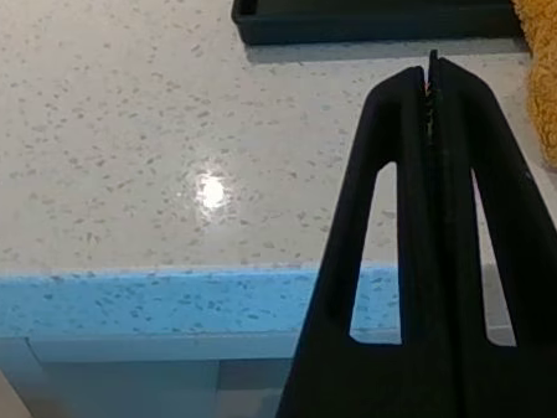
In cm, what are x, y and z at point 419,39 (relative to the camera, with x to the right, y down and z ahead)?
(6.2, -7.3, 33.5)

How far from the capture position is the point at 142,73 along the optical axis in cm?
33.6

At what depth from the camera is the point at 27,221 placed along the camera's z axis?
293 millimetres

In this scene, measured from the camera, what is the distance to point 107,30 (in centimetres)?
35.6

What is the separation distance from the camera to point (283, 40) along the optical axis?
0.34 meters

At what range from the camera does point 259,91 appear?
0.32 meters

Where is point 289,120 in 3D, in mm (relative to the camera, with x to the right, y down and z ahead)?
(5, -35, 312)

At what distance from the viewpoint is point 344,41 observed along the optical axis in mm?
338

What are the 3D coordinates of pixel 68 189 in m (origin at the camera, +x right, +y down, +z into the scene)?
(-0.074, -0.008, 0.300)

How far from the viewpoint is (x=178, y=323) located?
294 mm

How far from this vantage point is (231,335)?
0.30m

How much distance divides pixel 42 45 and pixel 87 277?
4.98 inches

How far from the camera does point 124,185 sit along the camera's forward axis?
0.30m

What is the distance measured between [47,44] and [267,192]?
0.437 feet
